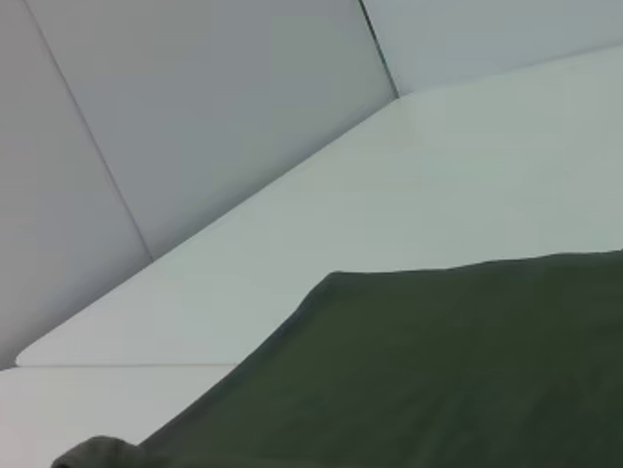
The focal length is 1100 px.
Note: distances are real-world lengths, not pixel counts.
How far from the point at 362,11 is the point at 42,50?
42.6 cm

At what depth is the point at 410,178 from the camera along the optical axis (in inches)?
38.76

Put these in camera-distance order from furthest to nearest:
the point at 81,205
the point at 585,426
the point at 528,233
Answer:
1. the point at 81,205
2. the point at 528,233
3. the point at 585,426

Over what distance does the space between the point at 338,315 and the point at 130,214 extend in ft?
1.385

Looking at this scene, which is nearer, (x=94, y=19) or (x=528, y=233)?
(x=528, y=233)

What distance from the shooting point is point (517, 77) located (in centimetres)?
118.3

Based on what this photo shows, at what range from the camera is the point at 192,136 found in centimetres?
114.4

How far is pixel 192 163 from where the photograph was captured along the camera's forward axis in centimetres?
114.2

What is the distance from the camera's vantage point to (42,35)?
103.5 cm

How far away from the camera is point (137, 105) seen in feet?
3.610

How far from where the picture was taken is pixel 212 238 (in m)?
1.072

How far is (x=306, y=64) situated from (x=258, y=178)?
0.496ft

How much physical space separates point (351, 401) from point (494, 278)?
0.134 meters

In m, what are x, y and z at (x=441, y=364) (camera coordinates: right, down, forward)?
(0.069, 0.070, 0.590)

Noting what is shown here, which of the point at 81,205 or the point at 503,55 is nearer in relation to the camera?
the point at 81,205

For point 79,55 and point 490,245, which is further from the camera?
point 79,55

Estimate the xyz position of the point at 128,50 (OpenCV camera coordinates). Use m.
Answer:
(-0.177, -0.179, 1.096)

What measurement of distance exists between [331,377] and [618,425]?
209 mm

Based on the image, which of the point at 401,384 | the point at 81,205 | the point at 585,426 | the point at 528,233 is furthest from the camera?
the point at 81,205

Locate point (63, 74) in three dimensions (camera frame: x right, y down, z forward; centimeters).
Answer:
(-22.8, -14.8, 104.6)

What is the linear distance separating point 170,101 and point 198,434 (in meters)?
0.555

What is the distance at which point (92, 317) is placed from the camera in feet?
3.251

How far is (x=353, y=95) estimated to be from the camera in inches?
51.21
